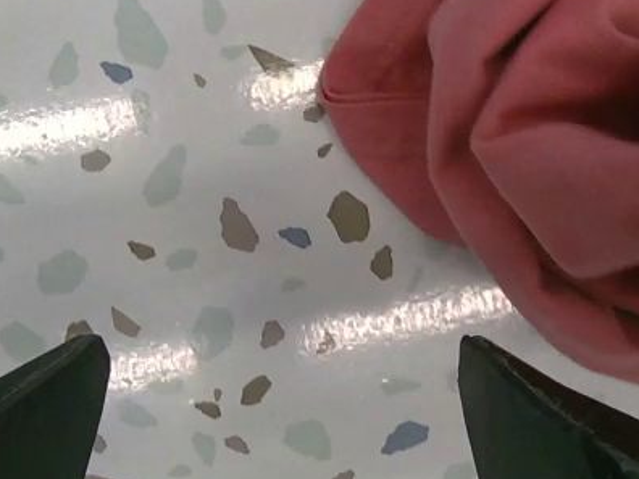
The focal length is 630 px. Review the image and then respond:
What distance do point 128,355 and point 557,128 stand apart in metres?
0.17

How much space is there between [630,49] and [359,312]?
13.2cm

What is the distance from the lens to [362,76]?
214 millimetres

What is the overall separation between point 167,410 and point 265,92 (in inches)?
4.87

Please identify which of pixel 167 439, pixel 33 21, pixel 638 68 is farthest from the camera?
pixel 167 439

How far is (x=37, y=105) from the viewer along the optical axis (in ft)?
0.72

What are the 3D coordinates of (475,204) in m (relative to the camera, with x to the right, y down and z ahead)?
(0.041, -0.009, 0.164)

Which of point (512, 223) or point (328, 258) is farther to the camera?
point (328, 258)

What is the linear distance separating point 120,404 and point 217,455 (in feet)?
0.14

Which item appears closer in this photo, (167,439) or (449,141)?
(449,141)

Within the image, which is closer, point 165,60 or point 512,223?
point 512,223

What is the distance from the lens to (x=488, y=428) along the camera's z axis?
124mm

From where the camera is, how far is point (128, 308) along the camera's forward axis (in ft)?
0.76

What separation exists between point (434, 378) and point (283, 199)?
0.09m

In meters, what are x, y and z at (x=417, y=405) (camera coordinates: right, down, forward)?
(0.038, 0.064, 0.242)

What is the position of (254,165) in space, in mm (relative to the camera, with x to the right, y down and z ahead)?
(-23, -26, 225)

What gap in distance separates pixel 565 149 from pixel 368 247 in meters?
0.11

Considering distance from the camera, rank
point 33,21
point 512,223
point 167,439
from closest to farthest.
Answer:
point 512,223, point 33,21, point 167,439

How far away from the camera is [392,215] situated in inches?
9.08

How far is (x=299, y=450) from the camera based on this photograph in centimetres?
24.2

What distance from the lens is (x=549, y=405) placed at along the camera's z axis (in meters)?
0.10

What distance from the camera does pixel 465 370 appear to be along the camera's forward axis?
144 millimetres

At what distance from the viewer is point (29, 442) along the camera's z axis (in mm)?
106
